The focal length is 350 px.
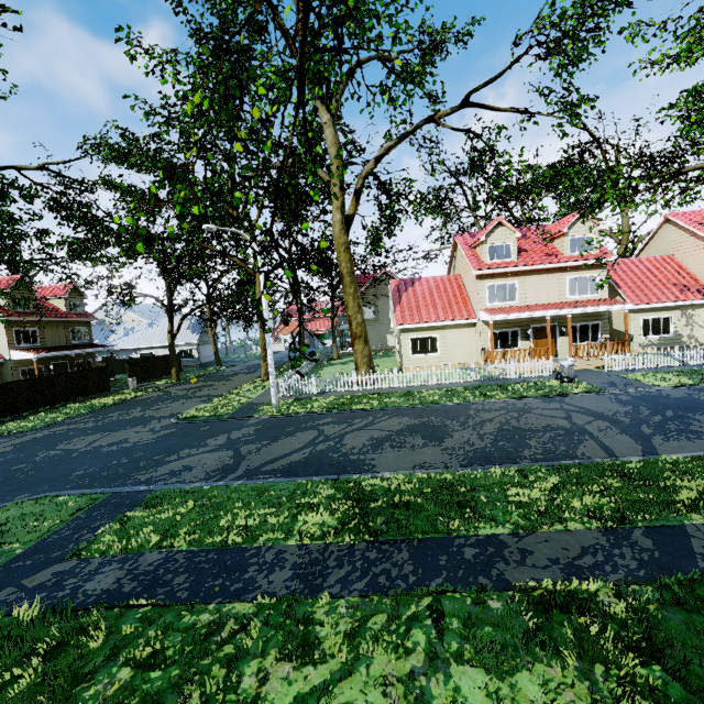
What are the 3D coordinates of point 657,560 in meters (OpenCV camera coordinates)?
(4.39, 3.00, 5.07)

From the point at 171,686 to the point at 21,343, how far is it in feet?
108

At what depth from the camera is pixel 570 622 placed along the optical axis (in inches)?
165

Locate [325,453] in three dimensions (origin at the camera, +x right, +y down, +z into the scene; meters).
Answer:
(-0.83, 3.12, 10.79)

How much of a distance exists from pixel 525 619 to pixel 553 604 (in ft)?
1.65

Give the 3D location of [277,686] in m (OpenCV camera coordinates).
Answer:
(-0.78, 3.50, 3.68)

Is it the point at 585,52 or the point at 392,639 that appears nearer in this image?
the point at 392,639

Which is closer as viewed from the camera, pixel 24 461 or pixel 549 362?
pixel 24 461

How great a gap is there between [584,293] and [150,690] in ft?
85.6

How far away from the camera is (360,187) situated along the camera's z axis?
20.4 metres

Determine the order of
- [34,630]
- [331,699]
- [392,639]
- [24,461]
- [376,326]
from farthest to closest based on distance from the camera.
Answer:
[376,326] → [24,461] → [34,630] → [392,639] → [331,699]

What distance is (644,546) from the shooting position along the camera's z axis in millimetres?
5383

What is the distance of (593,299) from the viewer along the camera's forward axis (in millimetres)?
22062

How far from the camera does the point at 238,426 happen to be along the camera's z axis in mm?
14852

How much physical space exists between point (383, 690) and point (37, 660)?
4202 mm

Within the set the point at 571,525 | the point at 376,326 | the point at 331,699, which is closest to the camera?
the point at 331,699

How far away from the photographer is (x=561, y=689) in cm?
342

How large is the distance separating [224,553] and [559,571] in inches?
207

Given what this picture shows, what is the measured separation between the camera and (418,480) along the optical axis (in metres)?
8.45

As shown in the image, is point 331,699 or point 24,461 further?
point 24,461

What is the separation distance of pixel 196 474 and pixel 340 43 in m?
10.2

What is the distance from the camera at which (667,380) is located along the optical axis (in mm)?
16000

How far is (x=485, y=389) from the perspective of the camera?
56.1 feet
